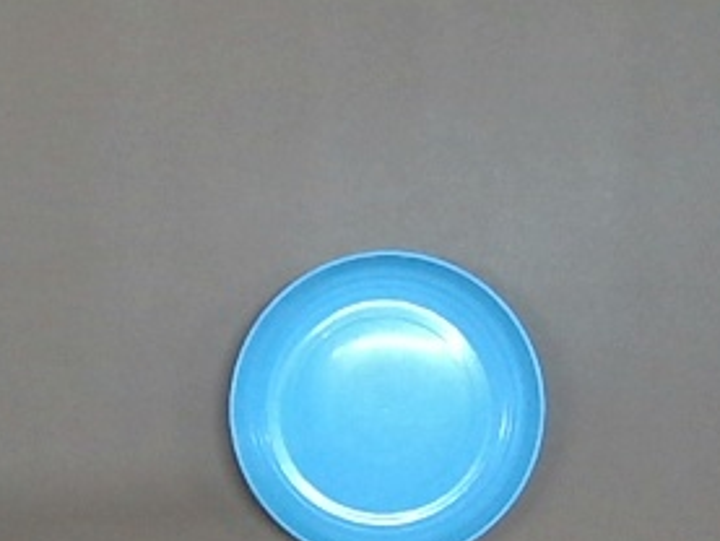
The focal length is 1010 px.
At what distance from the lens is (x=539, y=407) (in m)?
0.630

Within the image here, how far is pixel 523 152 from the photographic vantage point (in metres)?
0.665

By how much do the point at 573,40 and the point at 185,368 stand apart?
1.061 ft

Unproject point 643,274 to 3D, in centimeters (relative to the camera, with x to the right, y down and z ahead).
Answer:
(18.2, 0.4, 66.4)

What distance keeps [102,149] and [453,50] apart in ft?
0.759

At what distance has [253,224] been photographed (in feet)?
2.136

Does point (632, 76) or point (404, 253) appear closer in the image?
point (404, 253)

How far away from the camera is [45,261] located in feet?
2.101

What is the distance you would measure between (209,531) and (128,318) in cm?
14.7

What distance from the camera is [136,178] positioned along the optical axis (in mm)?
648

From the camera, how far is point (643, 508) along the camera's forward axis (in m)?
0.652

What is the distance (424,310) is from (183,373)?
0.524 feet

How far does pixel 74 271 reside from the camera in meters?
0.641

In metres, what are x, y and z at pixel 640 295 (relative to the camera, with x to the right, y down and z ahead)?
(0.181, 0.017, 0.663)

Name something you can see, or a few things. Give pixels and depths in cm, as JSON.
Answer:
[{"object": "sky blue plate", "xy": [385, 409], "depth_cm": 64.3}]

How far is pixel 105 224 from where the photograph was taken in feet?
2.115
